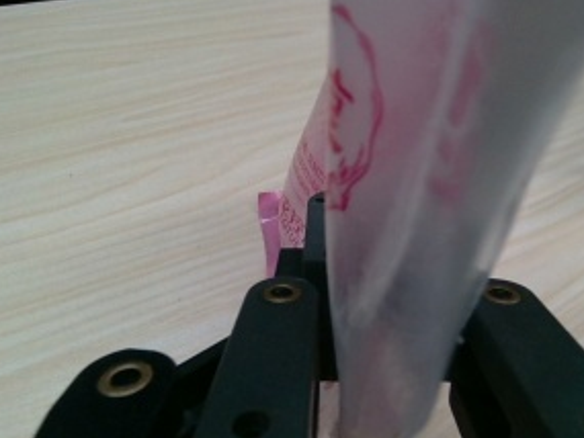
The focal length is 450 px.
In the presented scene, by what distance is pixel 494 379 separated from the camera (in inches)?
2.37

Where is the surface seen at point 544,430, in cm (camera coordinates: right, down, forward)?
(2.9, 2.4, 4.7)

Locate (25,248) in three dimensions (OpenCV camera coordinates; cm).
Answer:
(-11.4, 1.3, 20.2)

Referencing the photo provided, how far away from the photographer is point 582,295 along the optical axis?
18.4 centimetres

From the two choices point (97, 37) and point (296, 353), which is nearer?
point (296, 353)

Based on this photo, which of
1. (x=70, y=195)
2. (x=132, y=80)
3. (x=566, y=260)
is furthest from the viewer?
(x=132, y=80)

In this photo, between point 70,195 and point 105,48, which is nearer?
point 70,195

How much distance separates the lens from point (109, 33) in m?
0.332

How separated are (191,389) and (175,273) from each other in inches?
5.22

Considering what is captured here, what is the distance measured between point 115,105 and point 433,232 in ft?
0.837

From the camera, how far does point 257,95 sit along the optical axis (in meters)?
0.284

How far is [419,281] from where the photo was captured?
0.062 metres

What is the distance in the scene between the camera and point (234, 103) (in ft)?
0.907

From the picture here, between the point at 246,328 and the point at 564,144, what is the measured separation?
0.261m

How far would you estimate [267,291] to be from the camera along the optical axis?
7.9cm

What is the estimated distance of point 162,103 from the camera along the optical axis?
0.276 metres

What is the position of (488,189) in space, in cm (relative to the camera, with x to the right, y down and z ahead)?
(2.6, -0.4, 5.7)

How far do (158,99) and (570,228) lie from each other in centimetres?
24.2

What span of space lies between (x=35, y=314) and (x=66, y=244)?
0.034 meters

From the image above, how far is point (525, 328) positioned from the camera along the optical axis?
65 millimetres

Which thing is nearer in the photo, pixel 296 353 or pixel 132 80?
pixel 296 353

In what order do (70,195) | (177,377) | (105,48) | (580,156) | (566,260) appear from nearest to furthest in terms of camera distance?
(177,377) < (566,260) < (70,195) < (580,156) < (105,48)

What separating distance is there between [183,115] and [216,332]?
0.144 m
